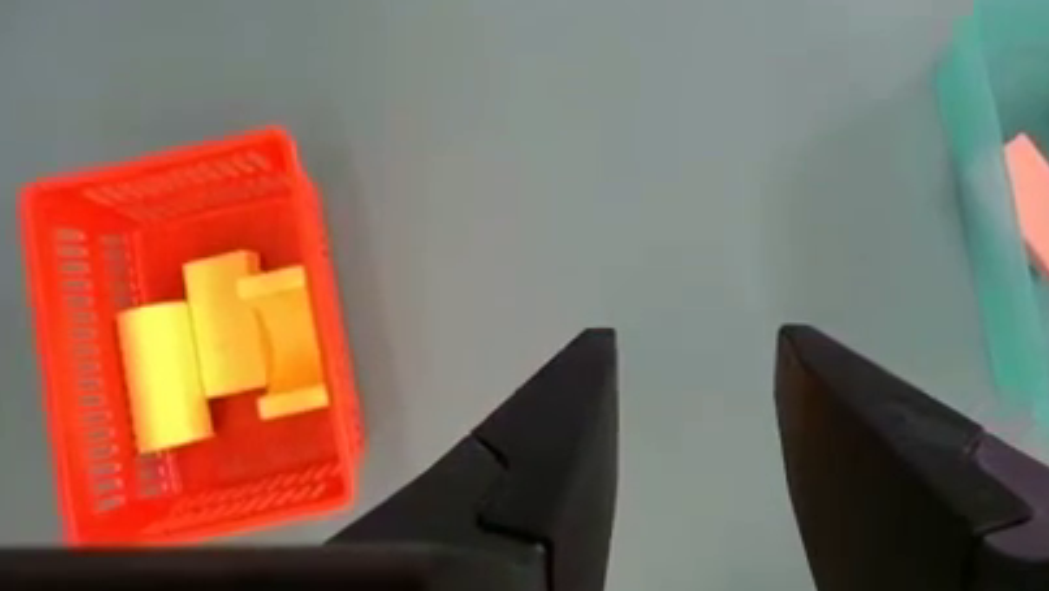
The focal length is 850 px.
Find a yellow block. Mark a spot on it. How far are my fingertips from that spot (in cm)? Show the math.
Where the fingertips would meet: at (717, 378), depth: about 10.9 cm
Yellow block: at (157, 334), depth: about 35.4 cm
Ahead = object depth - fingertip depth = 35.4 - 10.9 = 24.5 cm
Right of the fingertips: about -21.1 cm
Down from the fingertips: about 2.4 cm
Distance = sqrt(ahead^2 + right^2 + down^2) = sqrt(24.5^2 + (-21.1)^2 + 2.4^2) = 32.4 cm
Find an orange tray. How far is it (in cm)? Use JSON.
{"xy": [204, 199], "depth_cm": 37.4}
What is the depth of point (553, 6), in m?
0.40
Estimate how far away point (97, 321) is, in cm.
35.7
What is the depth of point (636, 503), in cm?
37.5
